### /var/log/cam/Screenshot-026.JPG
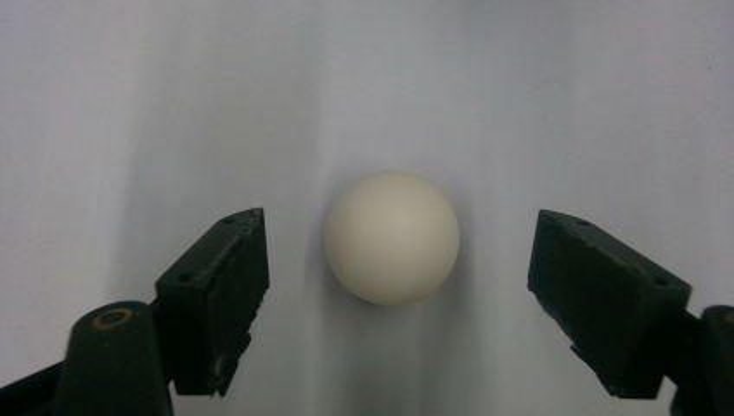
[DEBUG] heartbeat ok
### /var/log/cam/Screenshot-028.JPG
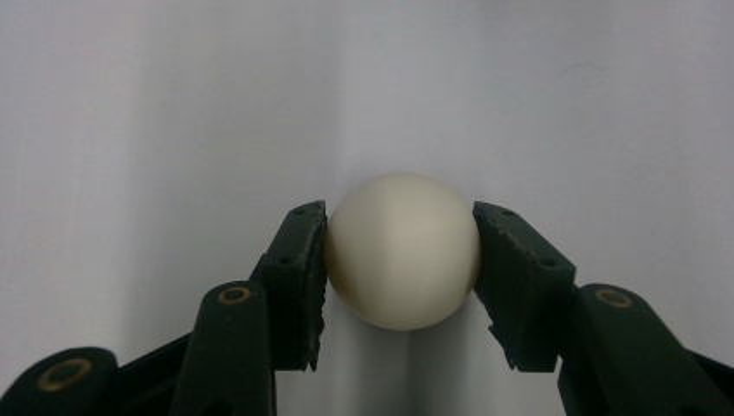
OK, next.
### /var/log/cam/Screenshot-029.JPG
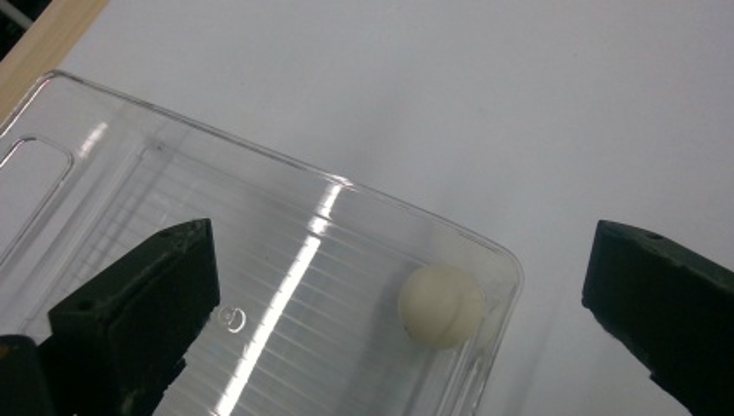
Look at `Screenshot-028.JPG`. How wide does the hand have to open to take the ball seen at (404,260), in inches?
1.3
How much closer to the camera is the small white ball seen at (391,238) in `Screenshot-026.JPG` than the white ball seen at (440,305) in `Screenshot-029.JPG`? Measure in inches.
3.4
